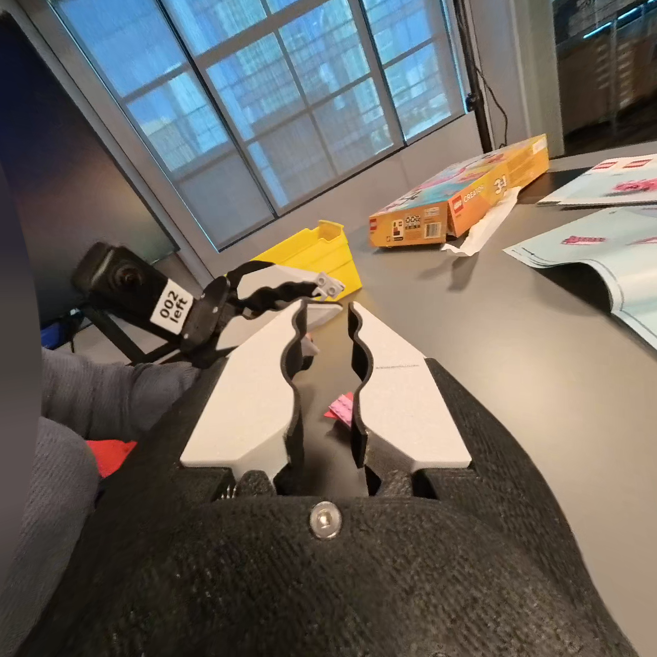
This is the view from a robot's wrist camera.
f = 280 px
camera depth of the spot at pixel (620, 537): 11 centimetres
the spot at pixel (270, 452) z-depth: 7 centimetres
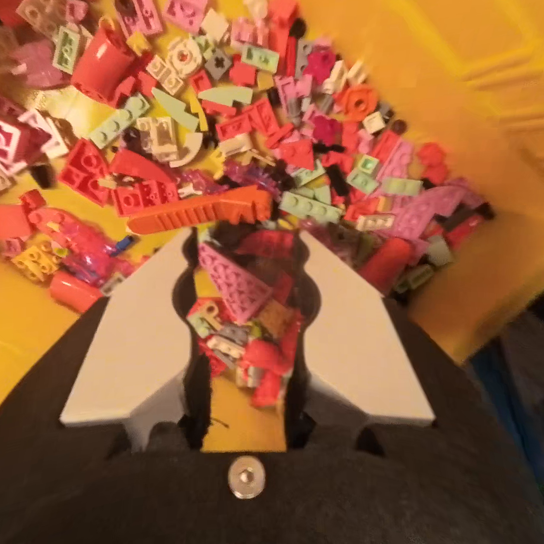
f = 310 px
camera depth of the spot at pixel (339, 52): 14 centimetres
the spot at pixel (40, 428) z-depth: 6 centimetres
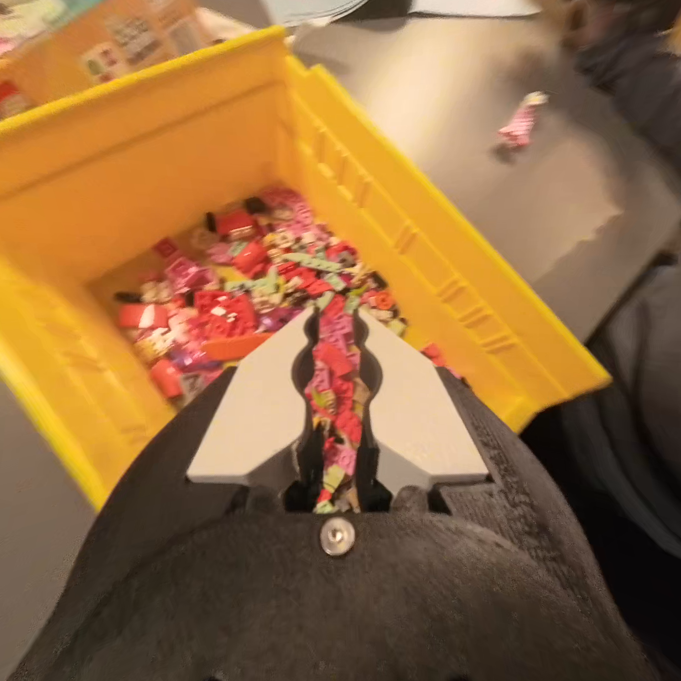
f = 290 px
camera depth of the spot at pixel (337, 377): 22 centimetres
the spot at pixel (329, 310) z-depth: 23 centimetres
